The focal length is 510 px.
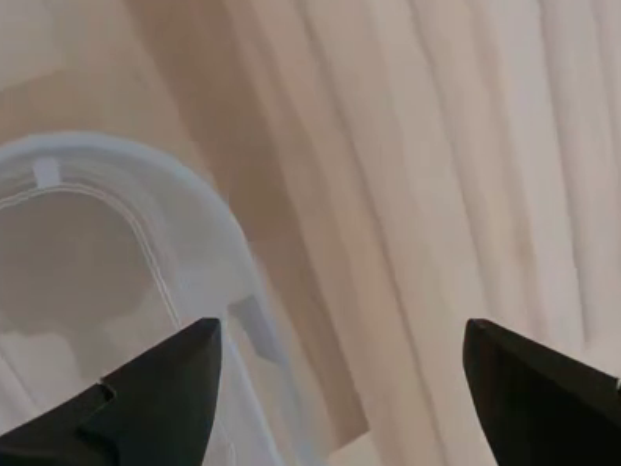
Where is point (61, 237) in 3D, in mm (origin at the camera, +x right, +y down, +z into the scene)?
(-68, 1, 138)

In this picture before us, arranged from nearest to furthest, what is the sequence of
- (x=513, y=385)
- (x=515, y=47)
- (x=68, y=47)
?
(x=513, y=385) < (x=68, y=47) < (x=515, y=47)

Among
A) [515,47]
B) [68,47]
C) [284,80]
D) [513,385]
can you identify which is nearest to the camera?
[513,385]

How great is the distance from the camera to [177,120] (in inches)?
5.76

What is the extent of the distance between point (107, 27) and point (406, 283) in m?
0.125

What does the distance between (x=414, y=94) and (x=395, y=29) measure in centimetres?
2.2

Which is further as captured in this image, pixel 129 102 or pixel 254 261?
pixel 254 261

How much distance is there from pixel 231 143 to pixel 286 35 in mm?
37

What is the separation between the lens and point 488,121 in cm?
19.0

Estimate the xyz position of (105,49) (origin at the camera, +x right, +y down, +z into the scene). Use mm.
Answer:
(-55, -49, 136)

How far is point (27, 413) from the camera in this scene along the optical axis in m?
0.141

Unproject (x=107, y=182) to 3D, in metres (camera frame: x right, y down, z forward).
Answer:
(-0.056, -0.014, 0.141)

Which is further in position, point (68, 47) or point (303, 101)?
point (303, 101)

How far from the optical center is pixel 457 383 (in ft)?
0.665

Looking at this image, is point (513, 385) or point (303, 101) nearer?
point (513, 385)

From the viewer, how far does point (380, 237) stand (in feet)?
0.585

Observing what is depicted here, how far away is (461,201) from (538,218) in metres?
0.040

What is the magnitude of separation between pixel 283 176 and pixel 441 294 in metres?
0.078

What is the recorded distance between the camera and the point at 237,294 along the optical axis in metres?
0.161

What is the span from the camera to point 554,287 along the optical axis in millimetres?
217

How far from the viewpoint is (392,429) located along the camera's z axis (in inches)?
7.60

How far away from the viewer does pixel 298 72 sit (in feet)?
0.520

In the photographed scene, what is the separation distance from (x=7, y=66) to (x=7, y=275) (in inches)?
2.12
